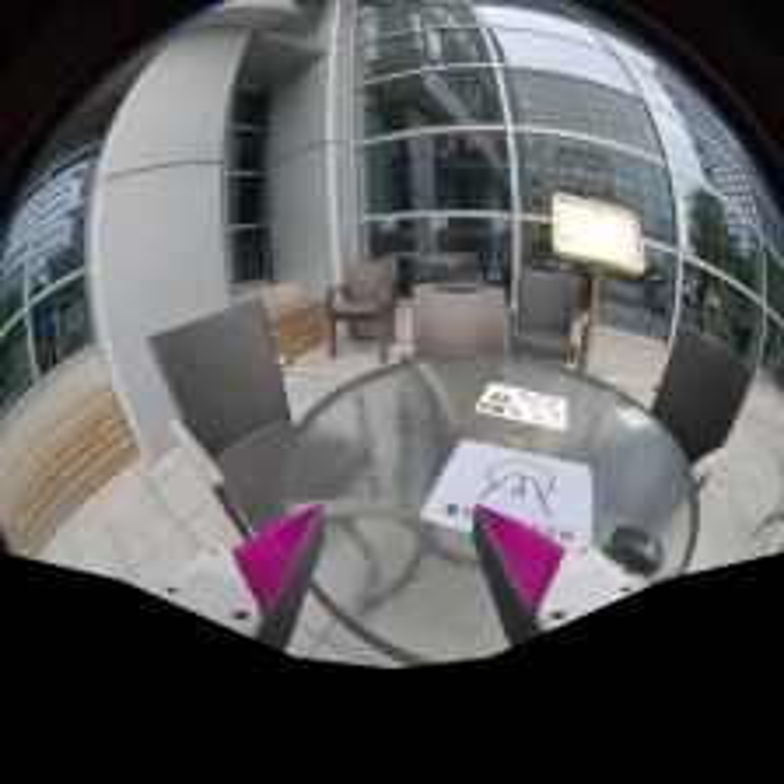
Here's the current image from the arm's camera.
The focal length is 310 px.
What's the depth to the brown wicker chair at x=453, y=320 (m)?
1.555
